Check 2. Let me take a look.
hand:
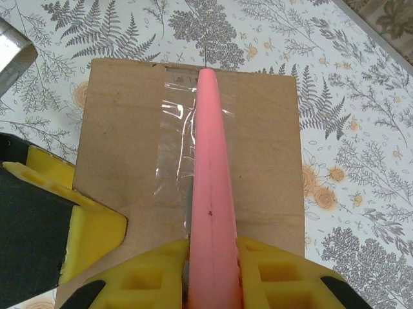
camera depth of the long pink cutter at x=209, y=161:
8.2 cm
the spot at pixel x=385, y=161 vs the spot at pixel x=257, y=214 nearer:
the spot at pixel x=257, y=214
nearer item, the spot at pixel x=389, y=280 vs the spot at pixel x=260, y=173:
the spot at pixel x=260, y=173
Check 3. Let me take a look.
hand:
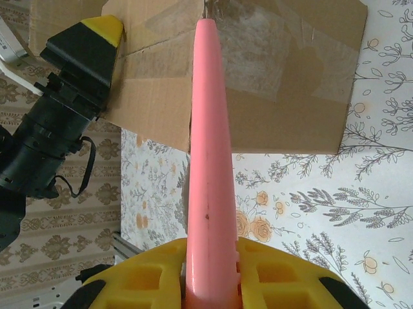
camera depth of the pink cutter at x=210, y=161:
7.2 cm
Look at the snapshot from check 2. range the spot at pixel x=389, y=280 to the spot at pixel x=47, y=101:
49.7 cm
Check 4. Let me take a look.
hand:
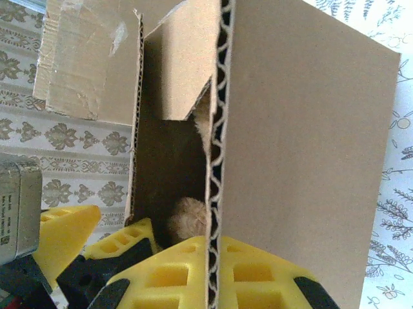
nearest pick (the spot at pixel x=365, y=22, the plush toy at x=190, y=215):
the plush toy at x=190, y=215
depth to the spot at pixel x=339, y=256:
17.6 cm
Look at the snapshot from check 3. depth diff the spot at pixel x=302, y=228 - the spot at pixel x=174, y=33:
10.7 cm
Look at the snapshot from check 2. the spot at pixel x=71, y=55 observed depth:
31.6 cm
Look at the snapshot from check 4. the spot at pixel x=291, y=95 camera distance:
12.9 cm
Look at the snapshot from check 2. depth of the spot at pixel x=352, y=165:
35.8 cm
